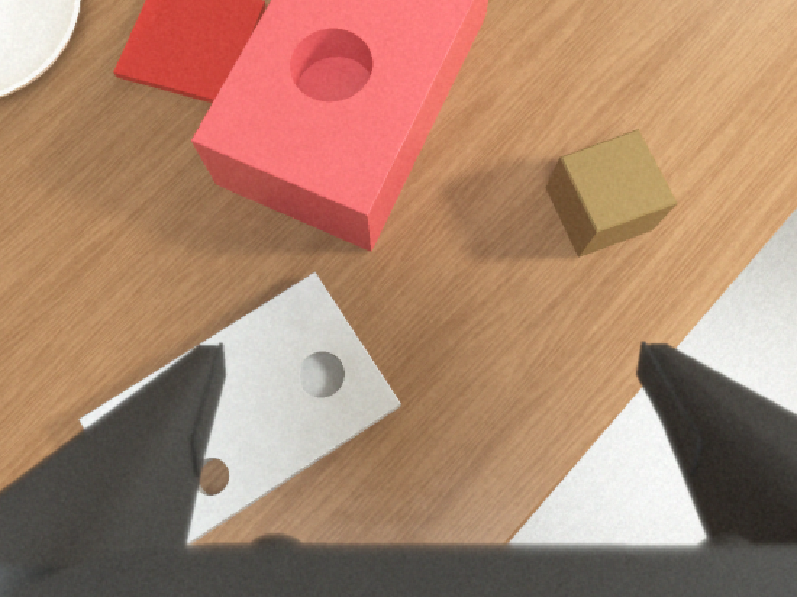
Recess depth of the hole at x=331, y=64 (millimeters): 29 mm
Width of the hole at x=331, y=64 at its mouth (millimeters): 44 mm
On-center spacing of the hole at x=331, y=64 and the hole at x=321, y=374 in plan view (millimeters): 157 mm
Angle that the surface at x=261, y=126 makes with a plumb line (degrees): 90°
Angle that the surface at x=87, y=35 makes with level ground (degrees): 0°
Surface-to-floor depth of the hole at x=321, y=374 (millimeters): 7 mm
